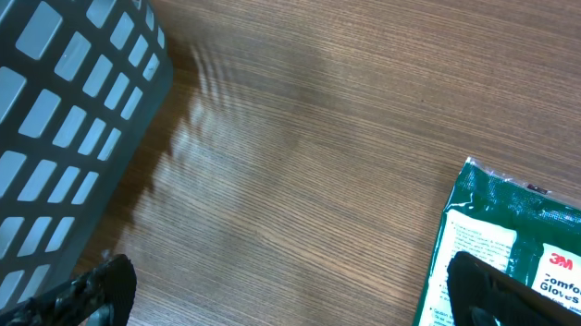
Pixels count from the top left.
Find the distance between the point at (248, 104) and the camera.
1: 11.4 in
2: 7.8 in
1
How much distance separates the camera from the point at (407, 73)?
1: 6.7 in
2: 11.2 in
3: 18.6 in
4: 4.0 in
2
What's the 3D distance the point at (484, 41) to the point at (461, 116)?
1: 3.3 in
2: 1.6 in
1
In terms of depth, which comes first from the camera: the point at (190, 42) or the point at (461, 116)?
1: the point at (461, 116)
2: the point at (190, 42)
1
Find out if the point at (210, 234) is farther than 4.2 in from the camera
1: Yes
2: No
1
Assess if the point at (414, 304) is at a larger distance from the camera than the point at (484, 41).
1: No
2: Yes
1
